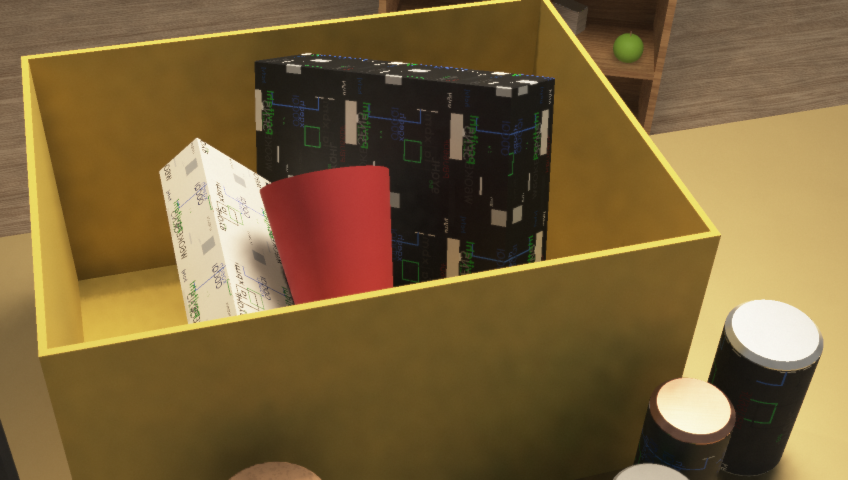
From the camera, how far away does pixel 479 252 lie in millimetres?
749

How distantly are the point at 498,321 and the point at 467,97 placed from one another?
0.147 meters

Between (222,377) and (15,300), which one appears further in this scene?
(15,300)

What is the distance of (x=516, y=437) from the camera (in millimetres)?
770

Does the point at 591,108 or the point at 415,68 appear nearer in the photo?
the point at 415,68

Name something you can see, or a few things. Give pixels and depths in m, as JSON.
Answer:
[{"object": "box", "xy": [430, 147], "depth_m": 0.751}, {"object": "can", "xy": [764, 379], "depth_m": 0.760}]

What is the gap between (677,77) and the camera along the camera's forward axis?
109.48 inches

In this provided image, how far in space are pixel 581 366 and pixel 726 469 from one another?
0.169 metres

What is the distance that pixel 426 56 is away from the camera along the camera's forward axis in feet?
2.983

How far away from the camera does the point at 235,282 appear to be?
686mm

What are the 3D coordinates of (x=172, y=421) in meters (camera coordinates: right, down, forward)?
(-0.146, 0.105, 0.663)

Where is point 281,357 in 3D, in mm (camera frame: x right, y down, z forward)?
(-82, 67, 654)

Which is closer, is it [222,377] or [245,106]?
[222,377]

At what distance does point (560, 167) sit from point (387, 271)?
0.887 ft

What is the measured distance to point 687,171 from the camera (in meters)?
1.104

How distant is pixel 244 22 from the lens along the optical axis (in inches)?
114.23

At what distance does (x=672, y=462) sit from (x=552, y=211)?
305mm

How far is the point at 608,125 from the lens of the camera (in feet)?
2.687
